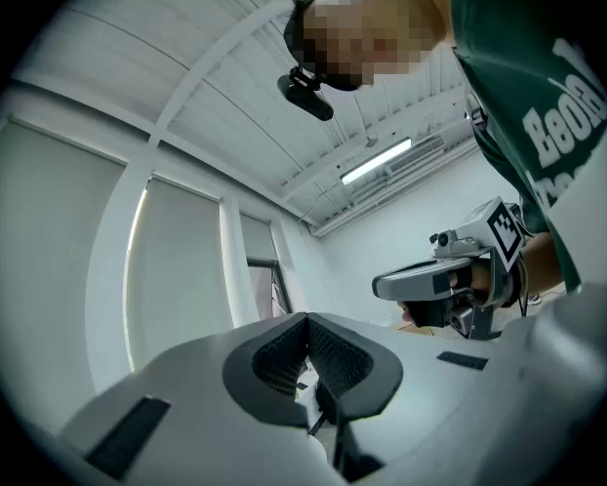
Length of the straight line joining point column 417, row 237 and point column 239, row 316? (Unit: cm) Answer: Looks like 282.9 centimeters.
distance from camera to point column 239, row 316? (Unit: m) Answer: 1.021 meters or so.
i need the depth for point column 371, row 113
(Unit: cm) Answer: 125.8 centimeters, roughly.
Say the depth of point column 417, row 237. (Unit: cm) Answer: About 220.7 centimeters from the camera.
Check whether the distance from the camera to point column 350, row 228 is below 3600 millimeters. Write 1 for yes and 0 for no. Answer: 1
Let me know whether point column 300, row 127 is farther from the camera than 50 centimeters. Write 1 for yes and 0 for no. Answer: 1
